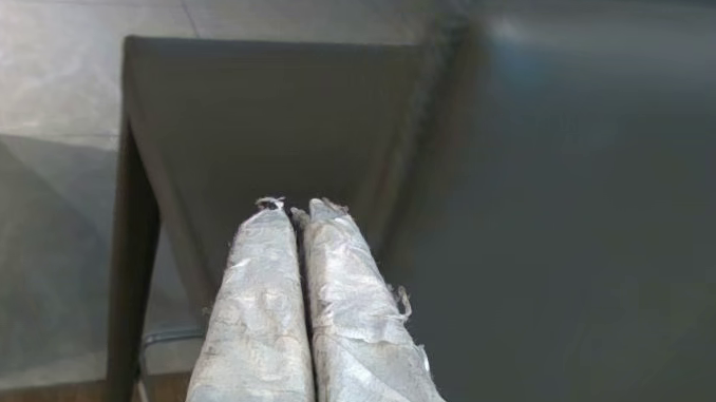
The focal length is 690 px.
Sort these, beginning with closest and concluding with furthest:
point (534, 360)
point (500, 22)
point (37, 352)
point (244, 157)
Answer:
point (500, 22)
point (534, 360)
point (244, 157)
point (37, 352)

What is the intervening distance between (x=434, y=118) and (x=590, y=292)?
0.089 m

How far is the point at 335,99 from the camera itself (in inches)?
21.02

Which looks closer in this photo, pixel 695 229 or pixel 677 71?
pixel 677 71

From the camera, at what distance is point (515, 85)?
0.493 feet

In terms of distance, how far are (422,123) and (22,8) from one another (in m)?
1.772

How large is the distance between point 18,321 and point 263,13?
1255 mm

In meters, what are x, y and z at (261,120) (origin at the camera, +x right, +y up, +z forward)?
(-0.071, 0.057, 0.492)

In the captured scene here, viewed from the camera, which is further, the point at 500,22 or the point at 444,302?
the point at 444,302

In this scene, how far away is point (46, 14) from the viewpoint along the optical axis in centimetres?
165.3

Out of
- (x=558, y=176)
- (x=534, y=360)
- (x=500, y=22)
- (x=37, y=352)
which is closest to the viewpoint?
(x=500, y=22)

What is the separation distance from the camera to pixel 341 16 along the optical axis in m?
2.070

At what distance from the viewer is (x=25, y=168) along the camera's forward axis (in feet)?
3.949

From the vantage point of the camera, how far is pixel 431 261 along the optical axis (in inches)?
7.08

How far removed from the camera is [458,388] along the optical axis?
0.231 m

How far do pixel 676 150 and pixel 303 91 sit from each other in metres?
0.379

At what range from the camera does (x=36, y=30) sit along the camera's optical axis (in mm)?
1581

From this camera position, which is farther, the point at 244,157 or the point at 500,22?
the point at 244,157

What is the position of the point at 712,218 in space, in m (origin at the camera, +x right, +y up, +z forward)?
(0.094, -0.006, 0.205)

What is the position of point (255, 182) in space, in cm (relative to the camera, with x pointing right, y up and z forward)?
(-6.8, 1.2, 44.5)

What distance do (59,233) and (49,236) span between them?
0.062 feet

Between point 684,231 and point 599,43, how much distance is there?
78mm

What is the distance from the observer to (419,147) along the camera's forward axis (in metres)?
0.160
